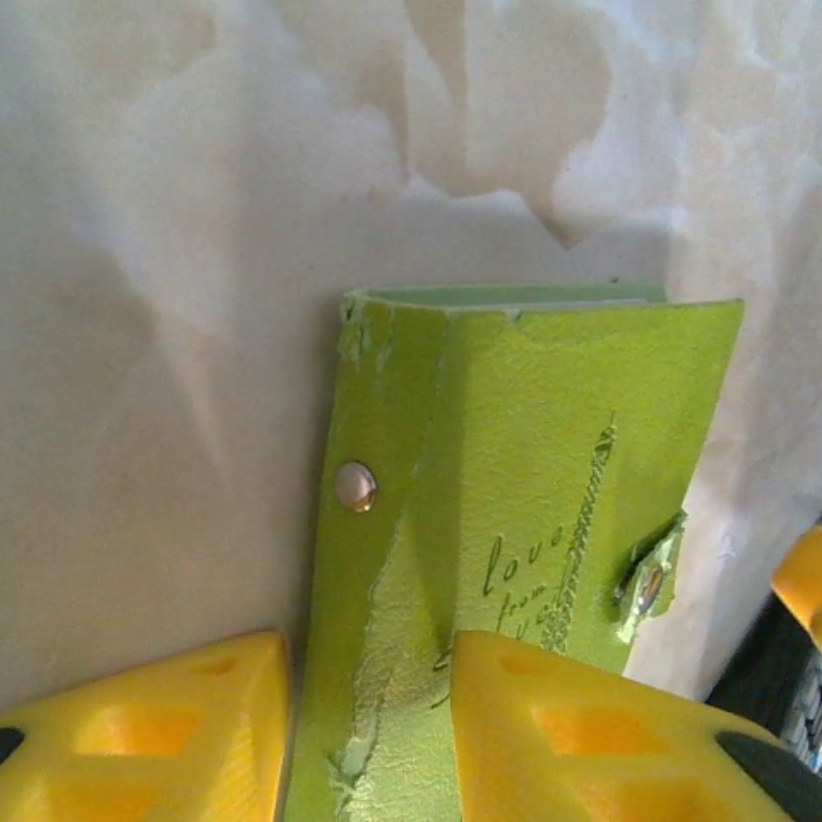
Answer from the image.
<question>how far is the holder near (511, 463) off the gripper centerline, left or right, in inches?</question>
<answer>right by 0.7 inches</answer>
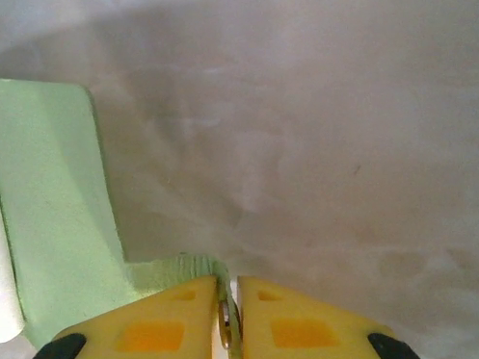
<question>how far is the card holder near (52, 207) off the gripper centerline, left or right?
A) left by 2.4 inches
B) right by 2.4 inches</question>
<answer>A</answer>
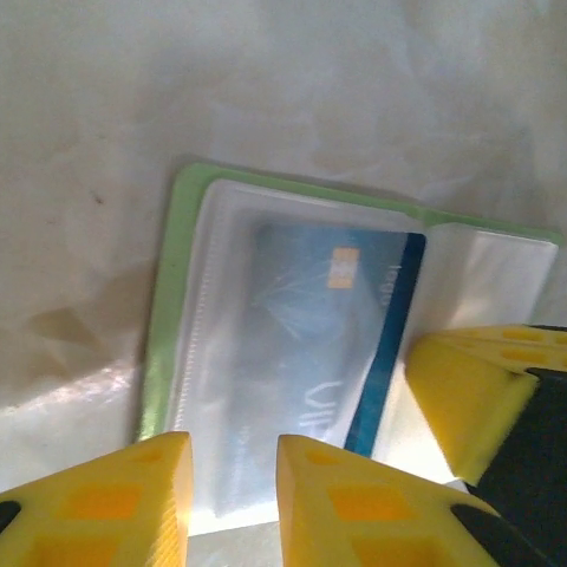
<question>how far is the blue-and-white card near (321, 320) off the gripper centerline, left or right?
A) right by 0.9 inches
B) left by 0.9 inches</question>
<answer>A</answer>
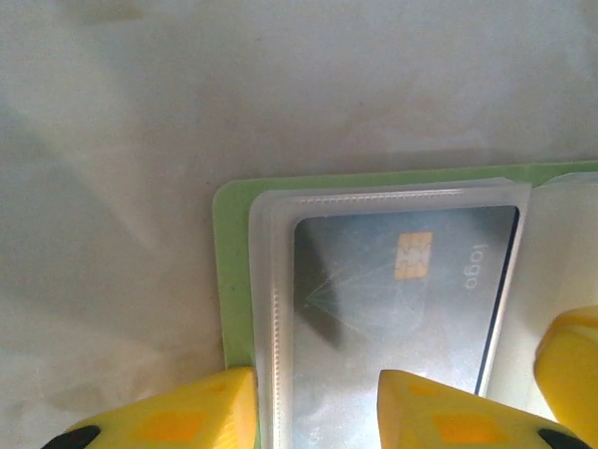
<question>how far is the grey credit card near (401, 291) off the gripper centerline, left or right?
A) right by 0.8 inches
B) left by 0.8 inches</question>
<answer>A</answer>
